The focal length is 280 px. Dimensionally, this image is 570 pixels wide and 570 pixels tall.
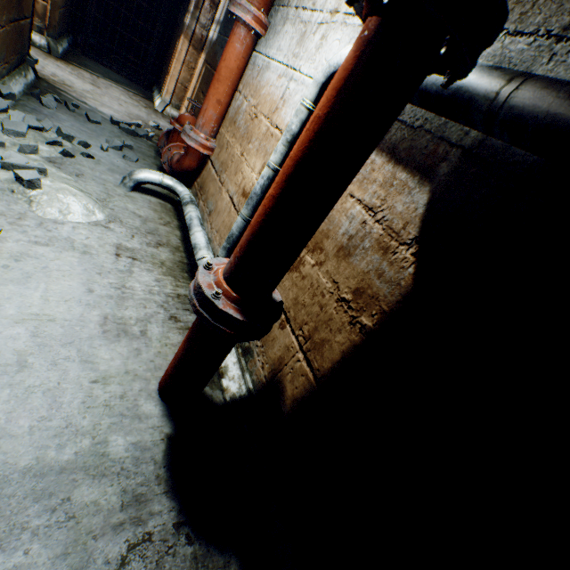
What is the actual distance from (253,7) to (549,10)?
7.09 feet

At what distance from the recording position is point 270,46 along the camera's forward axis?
2223 millimetres

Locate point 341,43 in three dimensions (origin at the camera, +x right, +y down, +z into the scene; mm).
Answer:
(303, -1298, 1529)

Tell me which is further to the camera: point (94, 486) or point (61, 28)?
point (61, 28)

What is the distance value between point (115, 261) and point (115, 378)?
0.92 m

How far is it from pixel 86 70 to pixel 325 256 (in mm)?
6344

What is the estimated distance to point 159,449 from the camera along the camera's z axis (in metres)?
1.28

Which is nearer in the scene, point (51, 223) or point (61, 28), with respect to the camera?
point (51, 223)

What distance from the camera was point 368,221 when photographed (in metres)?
1.18

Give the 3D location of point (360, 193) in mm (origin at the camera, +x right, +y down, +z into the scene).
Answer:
(327, -396, 1237)

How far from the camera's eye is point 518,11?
0.87 meters

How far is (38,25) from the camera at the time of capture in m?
4.41

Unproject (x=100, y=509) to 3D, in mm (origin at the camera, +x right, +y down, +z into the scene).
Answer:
(-669, 814, 1031)

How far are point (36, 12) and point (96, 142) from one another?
10.6ft

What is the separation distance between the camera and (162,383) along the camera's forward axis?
144 centimetres

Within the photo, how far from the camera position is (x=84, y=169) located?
104 inches

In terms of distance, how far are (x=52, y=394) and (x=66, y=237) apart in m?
1.15

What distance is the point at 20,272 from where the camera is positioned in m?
1.54

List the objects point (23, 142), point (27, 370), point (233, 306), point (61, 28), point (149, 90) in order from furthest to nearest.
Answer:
1. point (149, 90)
2. point (61, 28)
3. point (23, 142)
4. point (27, 370)
5. point (233, 306)

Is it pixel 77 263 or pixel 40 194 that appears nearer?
pixel 77 263

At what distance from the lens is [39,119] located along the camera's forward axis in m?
2.86

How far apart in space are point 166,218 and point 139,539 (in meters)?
2.42

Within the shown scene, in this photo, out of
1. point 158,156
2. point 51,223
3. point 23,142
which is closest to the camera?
point 51,223
